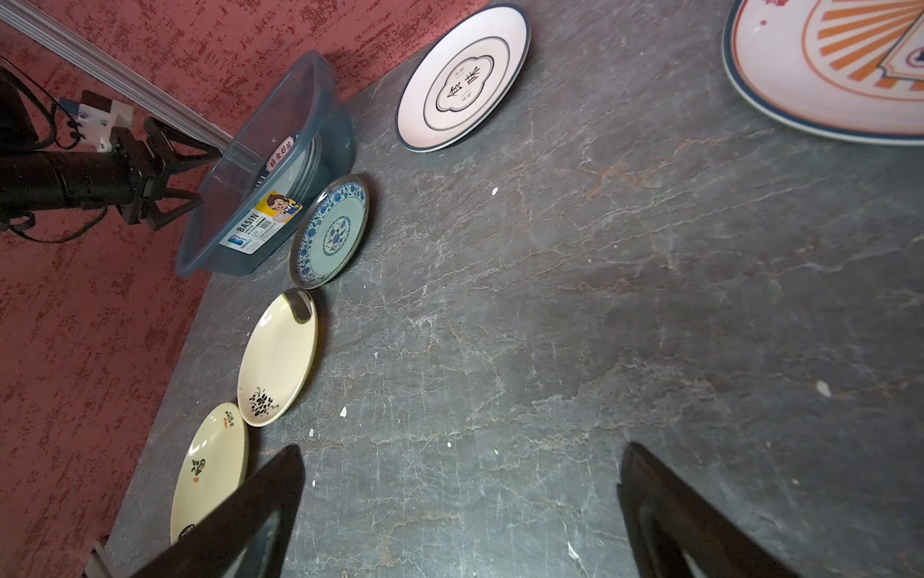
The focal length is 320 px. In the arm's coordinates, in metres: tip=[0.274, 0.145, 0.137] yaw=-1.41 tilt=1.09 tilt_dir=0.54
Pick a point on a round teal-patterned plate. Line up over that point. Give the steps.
Round teal-patterned plate: at (328, 235)
Where the gripper would land: (580, 465)
Offset right in the image ≈ -0.280 m
Offset up in the image ≈ 0.257 m
Image right, in the arm's axes = (cos(yaw), sin(yaw)) = (cos(-1.41), sin(-1.41)) = (0.160, -0.987)
Image up, in the arm's axes = (-sin(yaw), cos(yaw)) = (0.987, 0.160)
Move = offset right × image right + offset up × image up = -0.280 × (0.160, -0.987) + 0.257 × (0.987, 0.160) = (0.209, 0.317) m
Target = tip + move = (0.274, 0.145) + (0.209, 0.317) = (0.483, 0.462) m
Length of the move = √(0.209² + 0.317²) = 0.380 m
Lined up before moving (within 0.02 m)? 0.380 ≥ 0.02, so no
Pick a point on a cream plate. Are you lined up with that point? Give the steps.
Cream plate: at (277, 360)
Where the gripper would land: (580, 465)
Offset right in the image ≈ -0.348 m
Offset up in the image ≈ 0.111 m
Image right, in the arm's axes = (cos(yaw), sin(yaw)) = (cos(-1.41), sin(-1.41)) = (0.160, -0.987)
Image up, in the arm's axes = (-sin(yaw), cos(yaw)) = (0.987, 0.160)
Move = offset right × image right + offset up × image up = -0.348 × (0.160, -0.987) + 0.111 × (0.987, 0.160) = (0.054, 0.361) m
Target = tip + move = (0.274, 0.145) + (0.054, 0.361) = (0.328, 0.506) m
Length of the move = √(0.054² + 0.361²) = 0.365 m
Lined up (within 0.02 m)? 0.365 ≥ 0.02, so no
